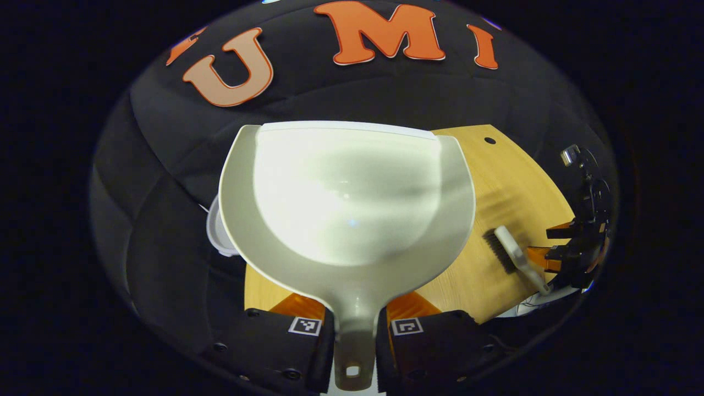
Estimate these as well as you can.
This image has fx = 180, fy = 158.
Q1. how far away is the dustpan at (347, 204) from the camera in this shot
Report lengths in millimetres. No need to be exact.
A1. 131

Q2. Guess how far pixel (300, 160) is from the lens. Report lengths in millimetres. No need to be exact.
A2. 127

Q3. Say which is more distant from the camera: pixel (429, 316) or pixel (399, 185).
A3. pixel (399, 185)

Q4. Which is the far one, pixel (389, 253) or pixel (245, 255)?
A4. pixel (389, 253)

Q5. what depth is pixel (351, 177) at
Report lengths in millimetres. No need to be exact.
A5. 130

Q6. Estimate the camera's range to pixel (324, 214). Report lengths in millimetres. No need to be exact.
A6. 129

